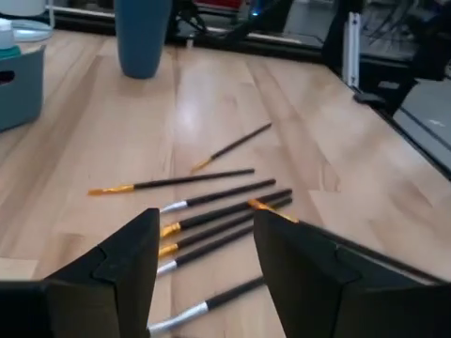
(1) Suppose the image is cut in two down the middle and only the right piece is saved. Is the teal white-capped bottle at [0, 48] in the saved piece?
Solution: no
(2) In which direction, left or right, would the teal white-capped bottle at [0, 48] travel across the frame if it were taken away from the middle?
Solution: left
